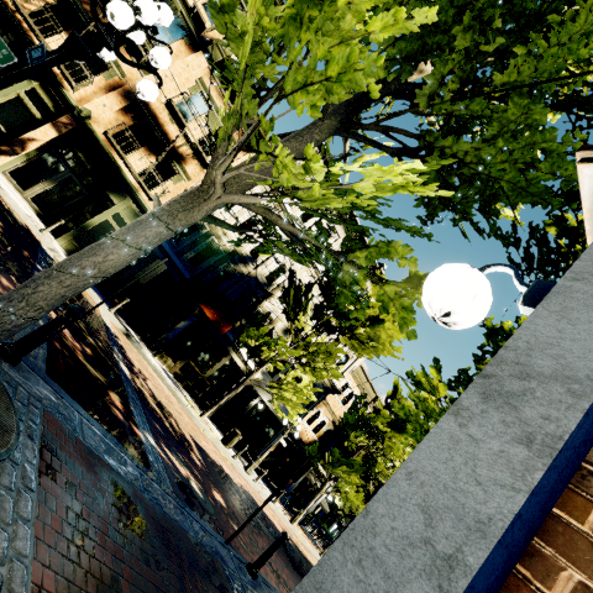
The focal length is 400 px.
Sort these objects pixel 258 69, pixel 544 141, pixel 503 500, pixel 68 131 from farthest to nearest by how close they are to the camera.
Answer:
pixel 68 131
pixel 544 141
pixel 258 69
pixel 503 500

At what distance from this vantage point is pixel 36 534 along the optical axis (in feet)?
10.3

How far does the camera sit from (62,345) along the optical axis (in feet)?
25.4

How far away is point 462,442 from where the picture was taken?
3.70 feet

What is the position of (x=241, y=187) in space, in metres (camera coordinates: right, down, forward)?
(-0.54, -1.12, 3.96)

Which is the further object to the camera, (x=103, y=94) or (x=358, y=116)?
(x=103, y=94)

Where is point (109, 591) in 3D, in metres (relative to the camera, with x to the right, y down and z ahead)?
(-1.48, 2.33, 3.46)

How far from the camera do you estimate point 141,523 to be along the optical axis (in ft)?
16.2

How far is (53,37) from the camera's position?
15.5 m

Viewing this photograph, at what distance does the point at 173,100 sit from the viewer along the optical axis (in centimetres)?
1807

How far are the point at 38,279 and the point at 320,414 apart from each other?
26111 millimetres

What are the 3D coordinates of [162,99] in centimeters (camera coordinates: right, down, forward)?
(-610, -910, 1785)

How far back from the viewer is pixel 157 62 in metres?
4.49

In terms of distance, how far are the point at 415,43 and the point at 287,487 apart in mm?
28835

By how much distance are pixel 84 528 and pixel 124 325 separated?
15675 mm

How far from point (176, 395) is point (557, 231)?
15.4m

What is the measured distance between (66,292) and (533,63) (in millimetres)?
4562

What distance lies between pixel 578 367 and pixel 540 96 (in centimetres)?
347

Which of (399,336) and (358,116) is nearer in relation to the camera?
(358,116)

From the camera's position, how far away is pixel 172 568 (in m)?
4.81

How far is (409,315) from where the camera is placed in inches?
174

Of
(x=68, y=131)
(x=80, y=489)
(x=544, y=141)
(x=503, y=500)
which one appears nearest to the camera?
(x=503, y=500)
